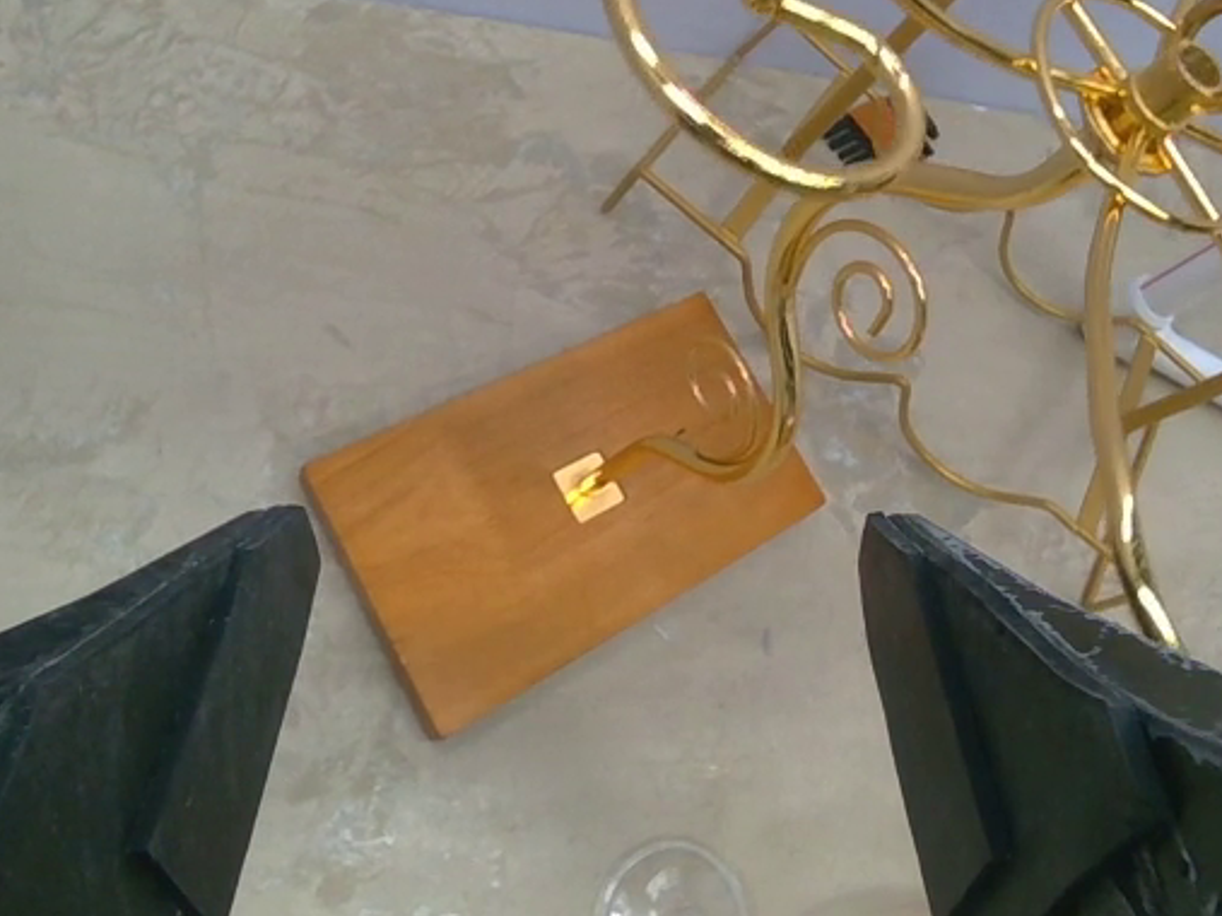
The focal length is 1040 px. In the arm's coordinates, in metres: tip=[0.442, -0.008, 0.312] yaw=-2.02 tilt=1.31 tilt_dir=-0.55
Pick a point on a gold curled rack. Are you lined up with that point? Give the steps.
Gold curled rack: at (1136, 109)
Spot straight below the gripper: (333, 743)
Offset right in the image ≈ 0.097 m
Offset up in the image ≈ 0.084 m
Image right, in the arm's axes = (cos(yaw), sin(yaw)) = (cos(-2.02), sin(-2.02)) = (-0.434, -0.901)
Image up, in the arm's axes = (-sin(yaw), cos(yaw)) = (0.901, -0.434)
Move = offset right * image right + offset up * image up = 0.097 * (-0.434, -0.901) + 0.084 * (0.901, -0.434) = (0.034, -0.124) m
Target = tip + move = (0.442, -0.008) + (0.034, -0.124) = (0.476, -0.132) m
Length of the move = sqrt(0.034^2 + (-0.124)^2) = 0.129 m
Lined up (within 0.02 m)? 0.129 >= 0.02, so no
